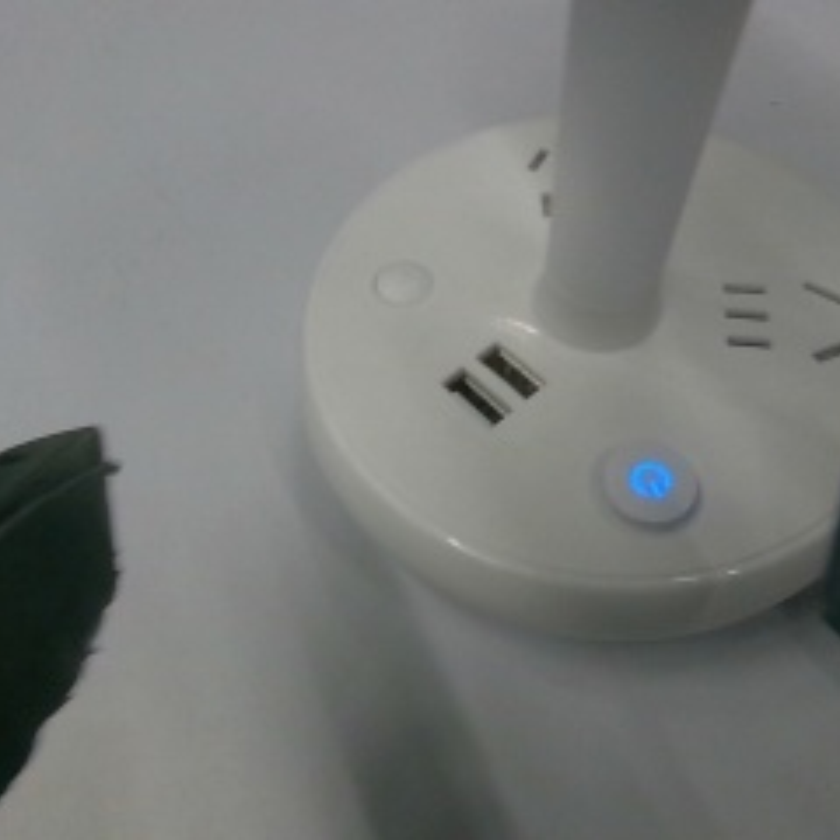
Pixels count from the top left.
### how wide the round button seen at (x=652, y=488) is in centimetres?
1.5 centimeters

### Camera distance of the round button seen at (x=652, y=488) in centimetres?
12.5 centimeters

